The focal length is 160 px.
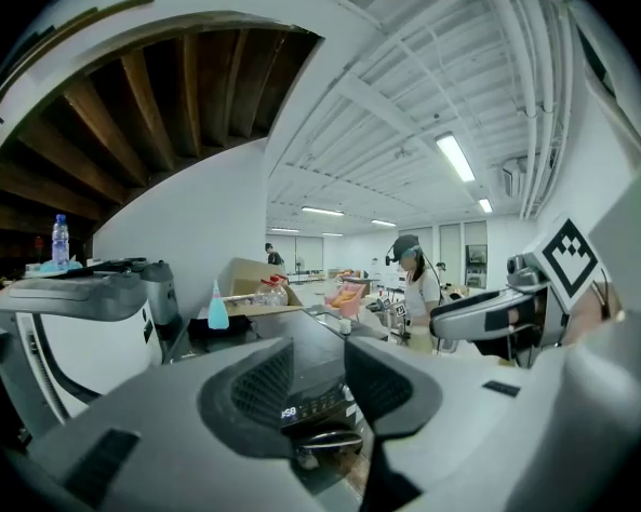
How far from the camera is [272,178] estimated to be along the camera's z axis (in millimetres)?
2727

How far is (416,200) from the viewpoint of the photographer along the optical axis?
366.1 centimetres

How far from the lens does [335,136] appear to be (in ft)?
5.809

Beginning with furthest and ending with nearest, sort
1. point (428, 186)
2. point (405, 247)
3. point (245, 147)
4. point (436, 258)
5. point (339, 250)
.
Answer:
point (339, 250) > point (436, 258) > point (428, 186) > point (245, 147) > point (405, 247)

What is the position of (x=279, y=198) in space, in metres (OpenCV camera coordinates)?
(-1.029, -1.459, 3.915)

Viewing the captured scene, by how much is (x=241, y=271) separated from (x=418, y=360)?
1630 mm

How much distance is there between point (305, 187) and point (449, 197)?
10.995 feet

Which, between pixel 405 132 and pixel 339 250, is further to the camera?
pixel 339 250

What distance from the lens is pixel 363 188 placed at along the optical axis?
3.221 meters

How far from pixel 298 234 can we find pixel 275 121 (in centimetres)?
432.2

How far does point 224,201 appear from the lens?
1.439 meters

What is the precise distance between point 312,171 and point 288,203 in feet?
6.055

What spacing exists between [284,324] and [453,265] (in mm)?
6017

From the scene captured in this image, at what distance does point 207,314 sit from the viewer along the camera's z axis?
1074 mm

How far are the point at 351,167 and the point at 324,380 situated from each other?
112.46 inches

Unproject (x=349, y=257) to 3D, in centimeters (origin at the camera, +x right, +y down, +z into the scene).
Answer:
(109.4, 5.9, 604.9)

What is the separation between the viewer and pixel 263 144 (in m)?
1.616

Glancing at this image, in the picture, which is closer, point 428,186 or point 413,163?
point 413,163

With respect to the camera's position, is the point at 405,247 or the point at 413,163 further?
the point at 413,163

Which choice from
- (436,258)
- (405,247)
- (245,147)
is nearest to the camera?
(405,247)

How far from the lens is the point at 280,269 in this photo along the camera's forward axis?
1.778 meters

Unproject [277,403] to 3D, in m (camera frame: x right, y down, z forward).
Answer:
(-0.028, 0.096, 0.082)

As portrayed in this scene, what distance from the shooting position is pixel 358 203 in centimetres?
414.2
